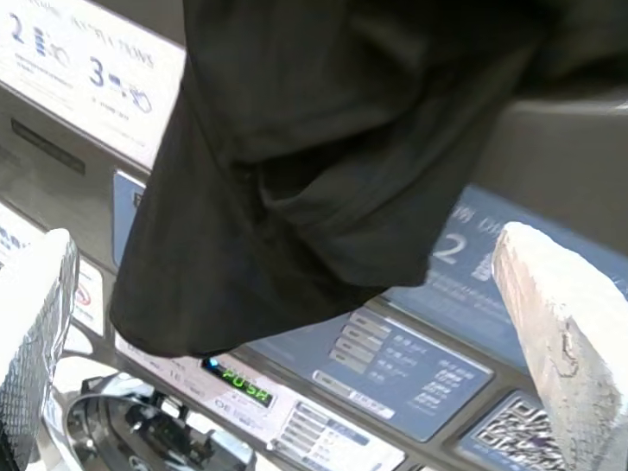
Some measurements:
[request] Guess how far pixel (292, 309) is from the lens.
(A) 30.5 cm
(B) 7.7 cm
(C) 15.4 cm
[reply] A
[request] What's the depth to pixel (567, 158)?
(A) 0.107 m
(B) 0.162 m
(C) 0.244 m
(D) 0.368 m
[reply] C
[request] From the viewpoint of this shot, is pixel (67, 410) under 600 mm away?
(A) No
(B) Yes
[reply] A
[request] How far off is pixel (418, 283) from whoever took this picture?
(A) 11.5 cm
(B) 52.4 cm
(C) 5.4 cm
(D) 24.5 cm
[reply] D
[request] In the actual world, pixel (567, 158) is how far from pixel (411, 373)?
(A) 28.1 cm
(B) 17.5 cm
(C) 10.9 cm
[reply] B
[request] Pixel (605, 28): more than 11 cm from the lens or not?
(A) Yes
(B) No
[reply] A
